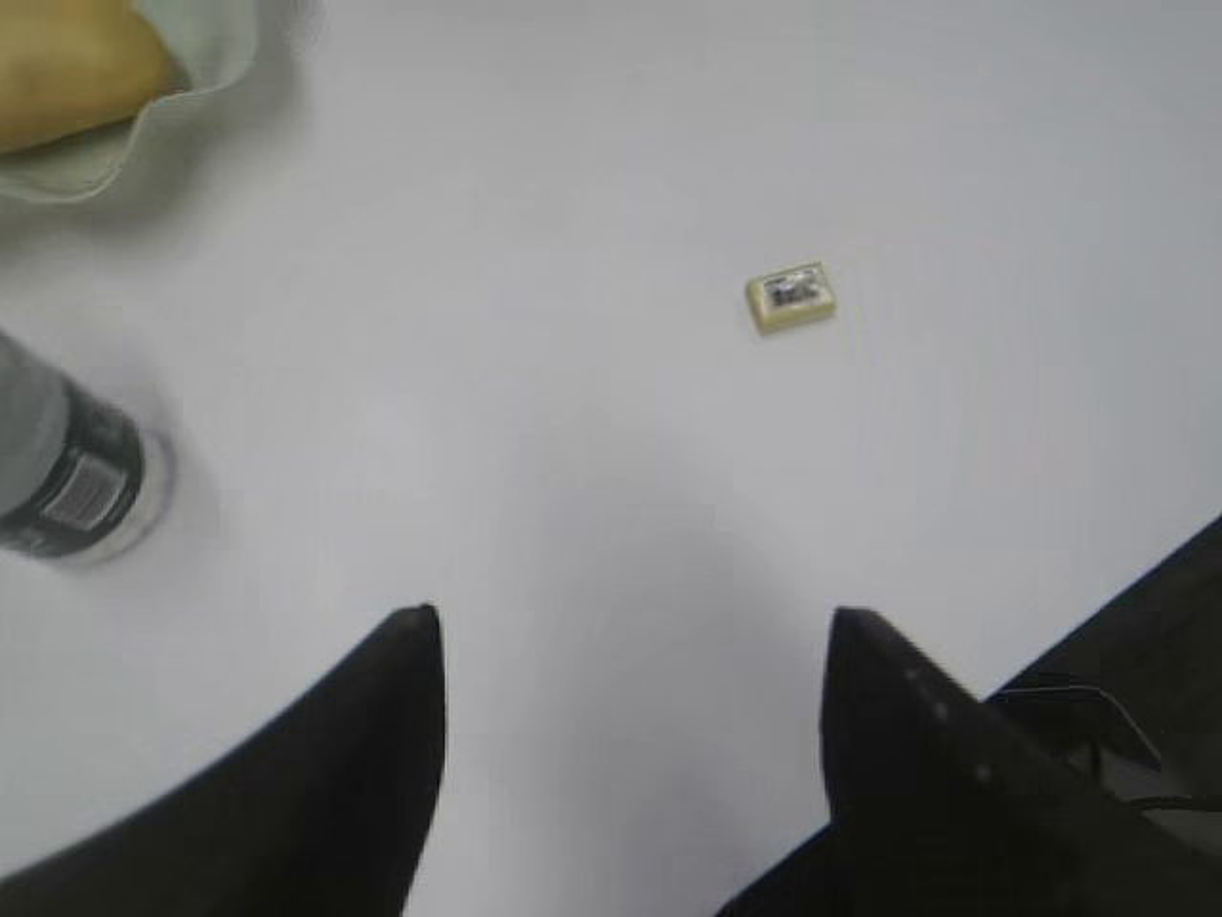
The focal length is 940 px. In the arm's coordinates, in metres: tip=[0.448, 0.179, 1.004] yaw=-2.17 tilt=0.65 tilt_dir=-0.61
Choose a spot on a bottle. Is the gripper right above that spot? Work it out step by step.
Bottle: at (83, 472)
Where the gripper would land: (615, 696)
Error right in the picture ≈ -0.169 m
Error up in the picture ≈ 0.066 m
Picture right, in the arm's axes = (cos(yaw), sin(yaw)) = (cos(-2.17), sin(-2.17)) = (-0.564, -0.826)
Picture up, in the arm's axes = (-sin(yaw), cos(yaw)) = (0.826, -0.564)
Move = error right × picture right + error up × picture up = -0.169 × (-0.564, -0.826) + 0.066 × (0.826, -0.564) = (0.150, 0.102) m
Goal = tip + move = (0.448, 0.179) + (0.150, 0.102) = (0.598, 0.281) m
Length of the move = √(0.150² + 0.102²) = 0.181 m
Lined up (within 0.02 m)? 0.181 ≥ 0.02, so no
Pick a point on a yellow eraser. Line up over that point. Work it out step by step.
Yellow eraser: at (791, 297)
Where the gripper would land: (615, 696)
Error right in the picture ≈ 0.070 m
Error up in the picture ≈ 0.155 m
Picture right, in the arm's axes = (cos(yaw), sin(yaw)) = (cos(-2.17), sin(-2.17)) = (-0.564, -0.826)
Picture up, in the arm's axes = (-sin(yaw), cos(yaw)) = (0.826, -0.564)
Move = error right × picture right + error up × picture up = 0.070 × (-0.564, -0.826) + 0.155 × (0.826, -0.564) = (0.089, -0.145) m
Goal = tip + move = (0.448, 0.179) + (0.089, -0.145) = (0.537, 0.034) m
Length of the move = √(0.089² + (-0.145)²) = 0.170 m
Lined up already (within 0.02 m)? 0.170 ≥ 0.02, so no
